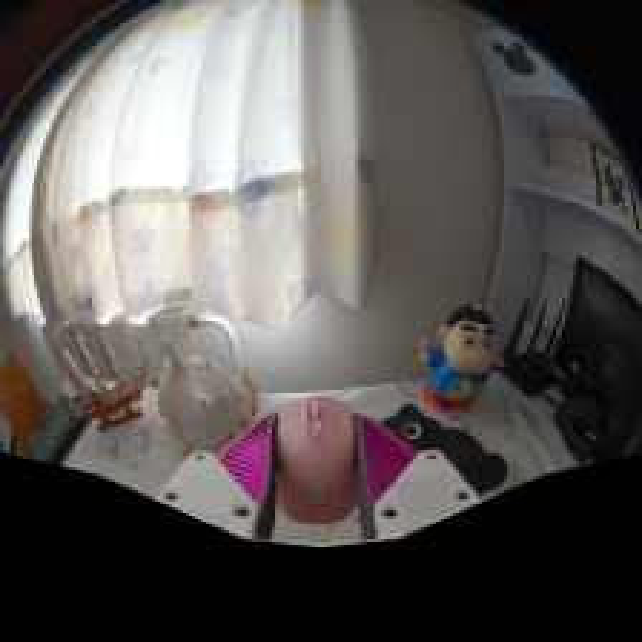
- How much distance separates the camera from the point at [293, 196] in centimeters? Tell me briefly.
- I'd estimate 46.5 centimeters.
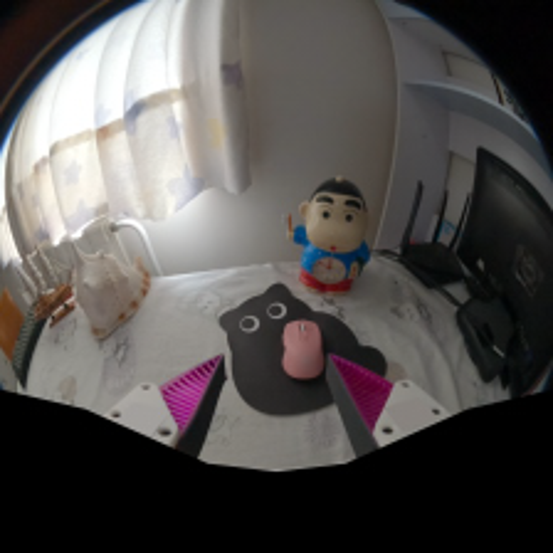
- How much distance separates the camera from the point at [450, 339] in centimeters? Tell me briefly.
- I'd estimate 32.9 centimeters.
